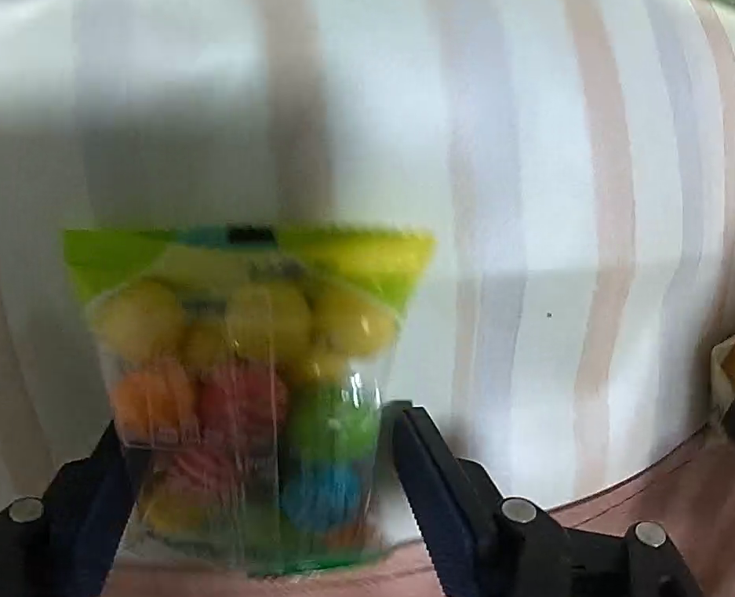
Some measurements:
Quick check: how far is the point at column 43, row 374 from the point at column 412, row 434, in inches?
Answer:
That's roughly 3 in.
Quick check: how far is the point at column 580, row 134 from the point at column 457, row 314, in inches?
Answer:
That's roughly 2 in.
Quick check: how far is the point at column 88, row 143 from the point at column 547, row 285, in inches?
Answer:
That's roughly 4 in.
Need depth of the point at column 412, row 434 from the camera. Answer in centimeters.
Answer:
Estimated at 10 cm.
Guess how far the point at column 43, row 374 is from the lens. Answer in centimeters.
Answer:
Roughly 9 cm from the viewpoint.
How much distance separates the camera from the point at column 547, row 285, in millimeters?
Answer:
113 mm or so.
